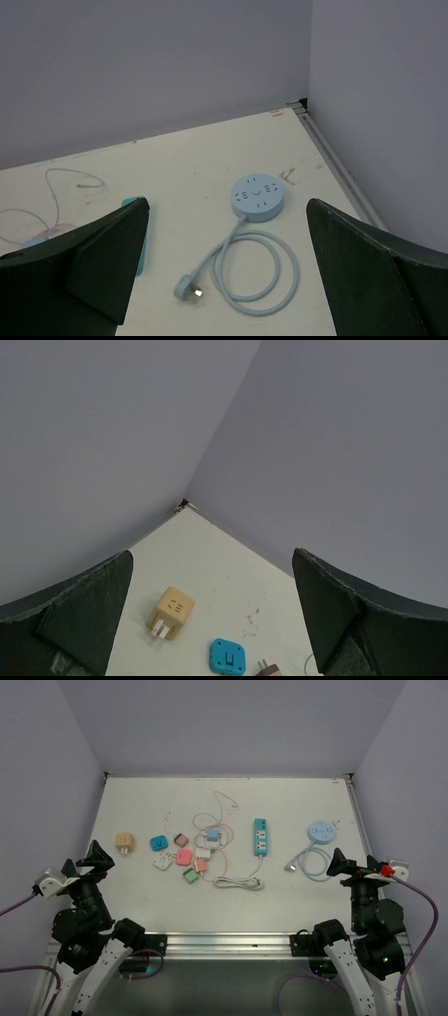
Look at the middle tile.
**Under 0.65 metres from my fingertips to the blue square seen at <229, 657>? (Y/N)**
Y

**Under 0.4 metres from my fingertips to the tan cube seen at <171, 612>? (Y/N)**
Y

